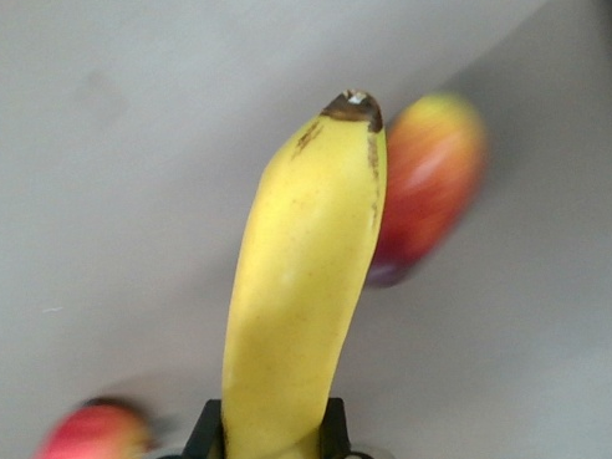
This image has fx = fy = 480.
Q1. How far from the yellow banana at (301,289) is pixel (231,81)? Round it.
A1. Just about 21 cm.

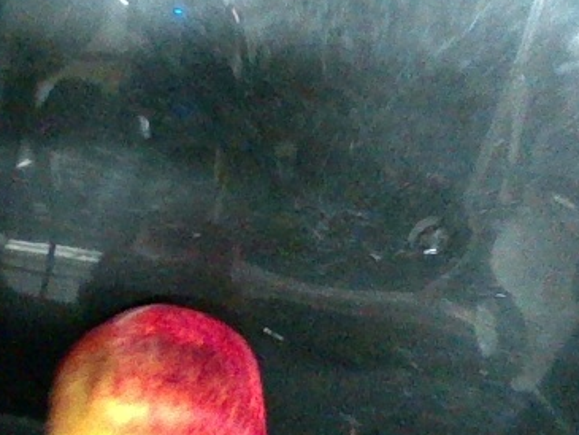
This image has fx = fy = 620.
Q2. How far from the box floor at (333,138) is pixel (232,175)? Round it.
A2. Just about 3 cm.

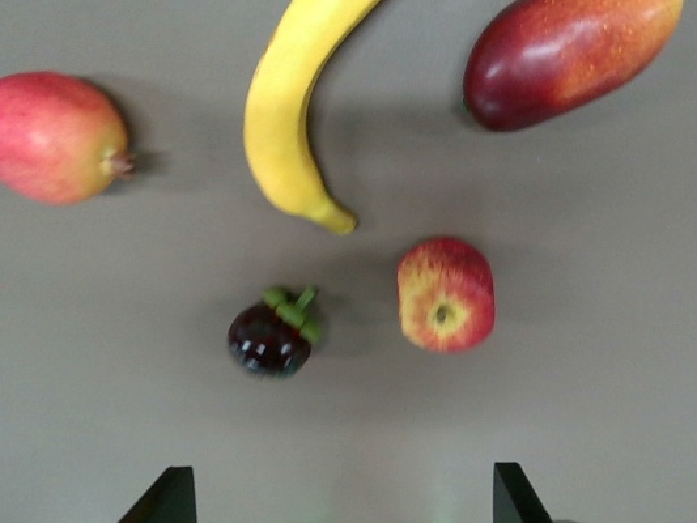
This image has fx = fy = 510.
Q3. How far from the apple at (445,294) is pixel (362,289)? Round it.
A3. Just about 9 cm.

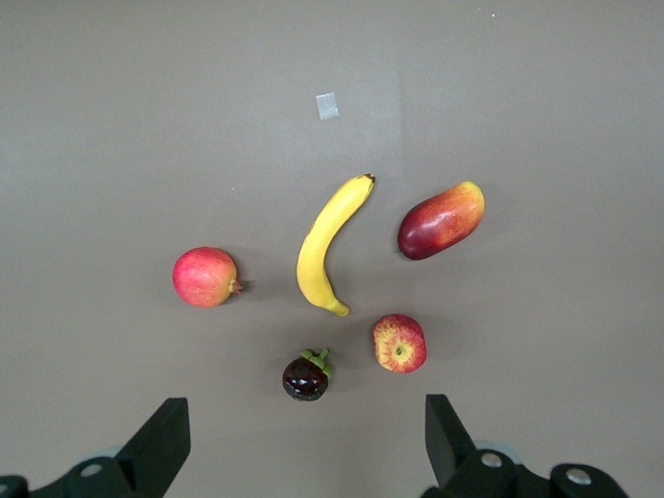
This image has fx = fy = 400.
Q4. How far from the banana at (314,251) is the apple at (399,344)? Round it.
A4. Just about 16 cm.

